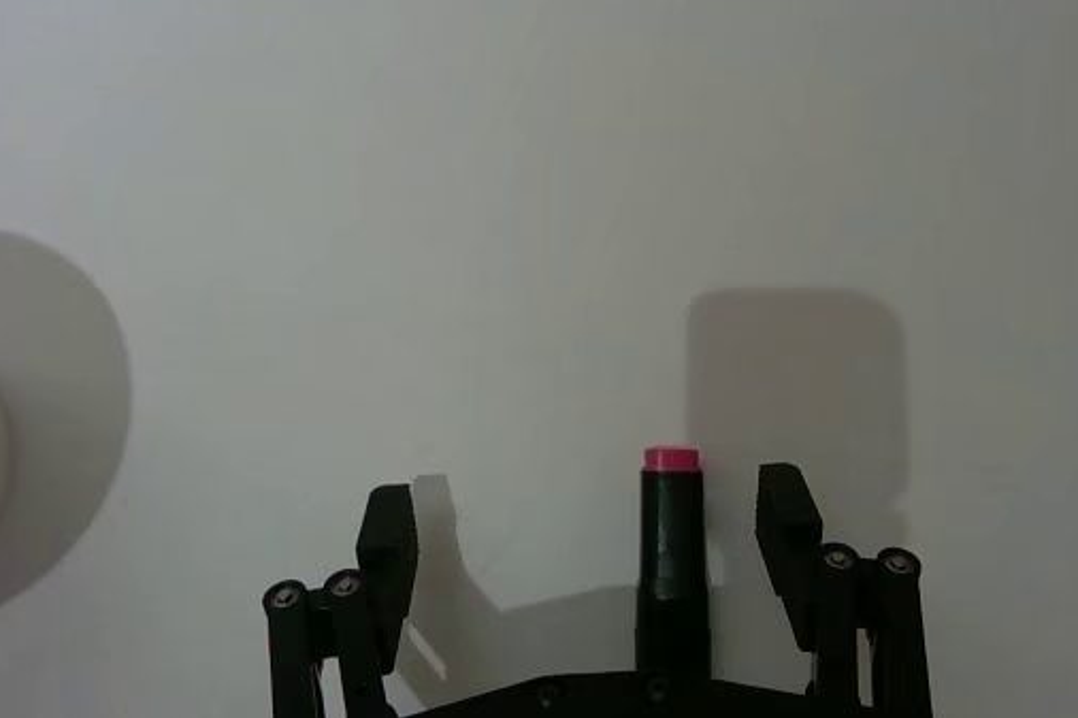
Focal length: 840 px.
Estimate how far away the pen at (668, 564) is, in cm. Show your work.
True span ≈ 1.5 cm
Edges: (640, 564), (706, 564)
Apparent span = 706 - 640 = 66 px
Depth = focal length * true span / apparent span = 840 * 1.5 / 66 = 19.1 cm
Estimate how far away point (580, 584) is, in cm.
19.9
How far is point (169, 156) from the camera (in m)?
0.227
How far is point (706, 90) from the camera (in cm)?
23.5
